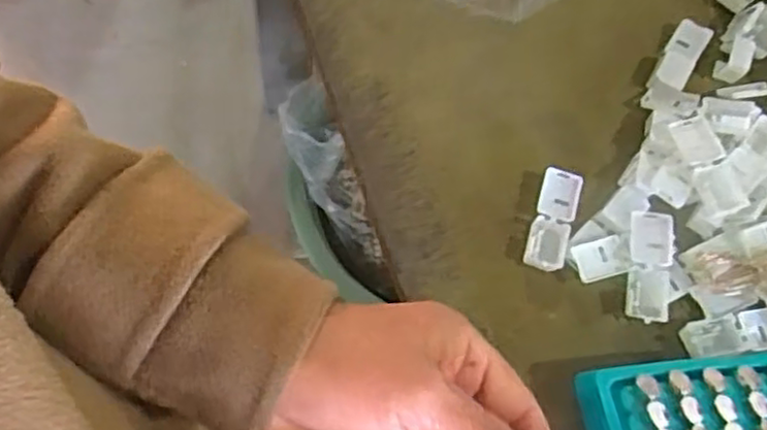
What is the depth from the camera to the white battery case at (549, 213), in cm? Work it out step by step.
Edge pixels: (565, 170), (540, 271)
Actual span across the view ≈ 5.6 cm
Span in pixels = sqrt((565 - 540)^2 + (271 - 170)^2) = 104 px
Focal length ≈ 690 px
Depth = focal length * actual span / span in pixels = 690 * 5.6 / 104 = 37.2 cm
